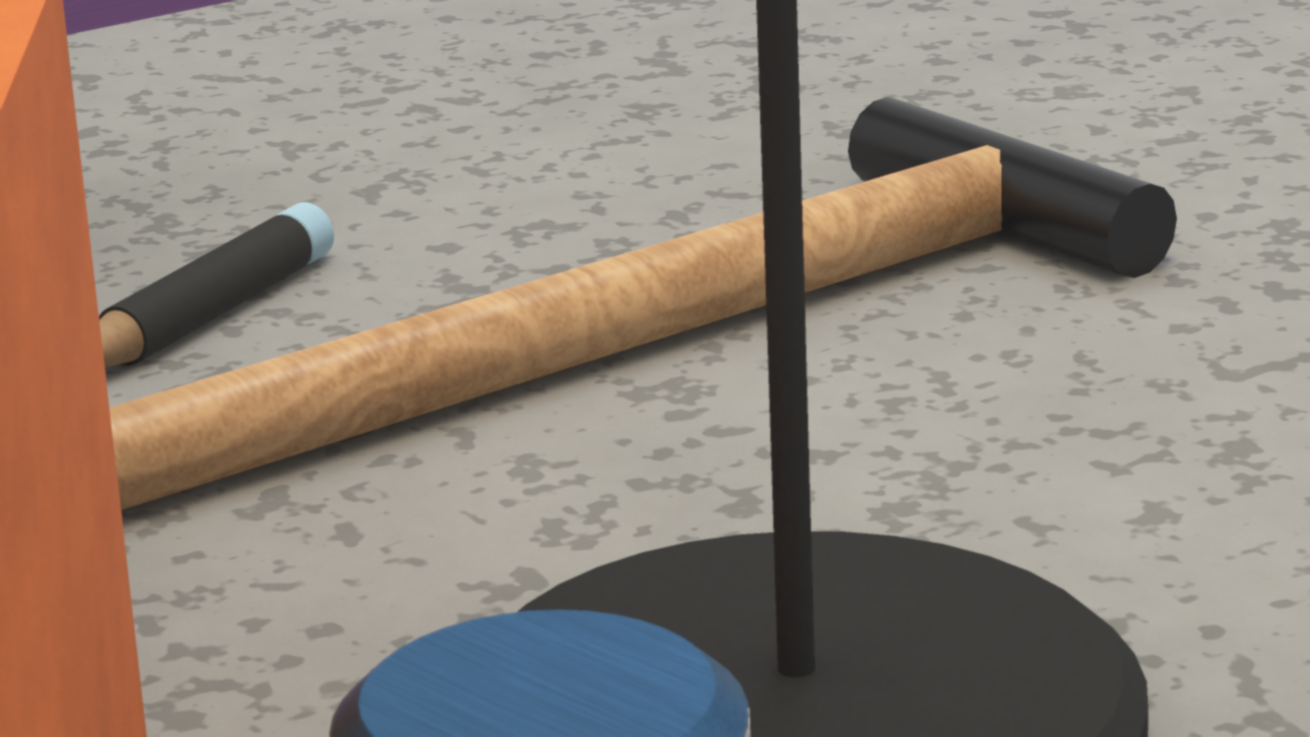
lens-to-spot at (x=385, y=393) distance (inches):
32.4
lens-to-hammer seen at (x=646, y=297) distance (inches):
34.1
lens-to-spot at (x=544, y=700) distance (inches):
16.2
lens-to-spot at (x=93, y=318) distance (inches):
24.8
